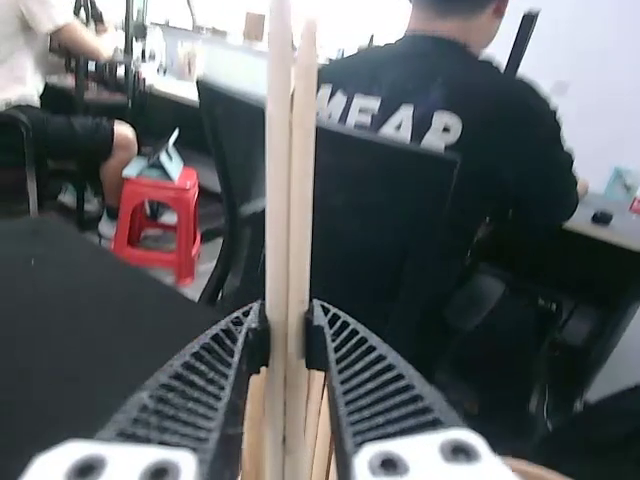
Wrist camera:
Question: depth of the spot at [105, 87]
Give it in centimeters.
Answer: 193.8

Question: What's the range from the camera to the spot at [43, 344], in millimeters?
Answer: 381

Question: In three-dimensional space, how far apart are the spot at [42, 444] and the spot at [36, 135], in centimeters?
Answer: 157.7

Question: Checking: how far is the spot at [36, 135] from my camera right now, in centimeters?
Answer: 158.3

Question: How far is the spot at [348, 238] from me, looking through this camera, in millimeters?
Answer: 691

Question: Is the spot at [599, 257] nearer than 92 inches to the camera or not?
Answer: Yes.

